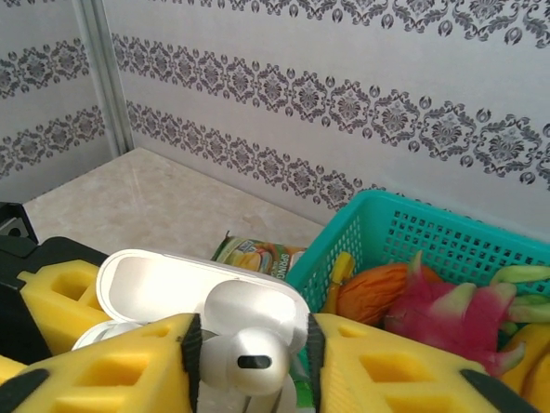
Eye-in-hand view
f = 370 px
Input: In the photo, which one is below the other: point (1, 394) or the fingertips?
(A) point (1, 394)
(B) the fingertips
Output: A
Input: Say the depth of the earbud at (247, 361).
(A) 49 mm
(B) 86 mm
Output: B
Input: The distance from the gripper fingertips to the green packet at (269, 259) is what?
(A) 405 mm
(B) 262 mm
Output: A
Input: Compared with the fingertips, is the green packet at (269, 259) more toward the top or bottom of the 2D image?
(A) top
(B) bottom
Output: A
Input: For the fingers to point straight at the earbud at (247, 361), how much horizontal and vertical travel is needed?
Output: left by 2 mm; down by 1 mm
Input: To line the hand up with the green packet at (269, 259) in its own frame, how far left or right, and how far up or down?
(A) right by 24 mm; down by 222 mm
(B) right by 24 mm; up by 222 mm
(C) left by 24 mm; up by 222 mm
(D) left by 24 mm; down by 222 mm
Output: A
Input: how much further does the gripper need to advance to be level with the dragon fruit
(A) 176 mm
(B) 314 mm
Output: A
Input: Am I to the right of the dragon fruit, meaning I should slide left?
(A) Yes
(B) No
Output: B
